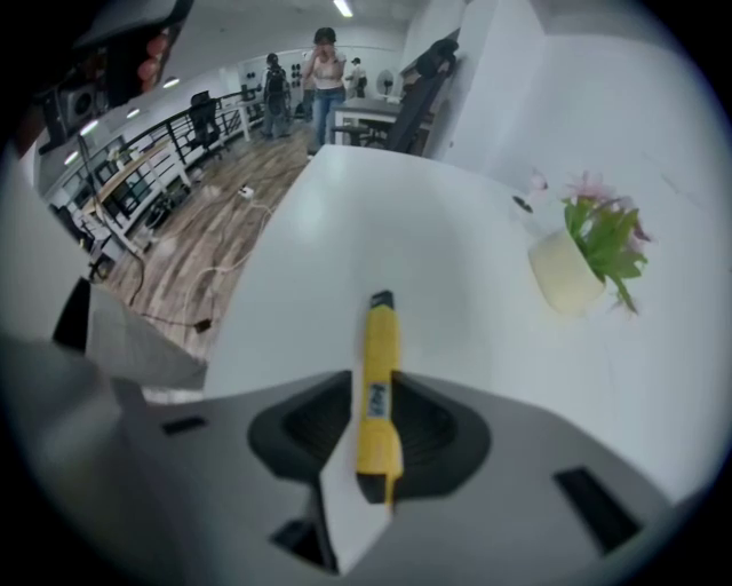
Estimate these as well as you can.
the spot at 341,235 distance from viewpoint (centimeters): 19.1
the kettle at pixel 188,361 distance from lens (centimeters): no kettle in view
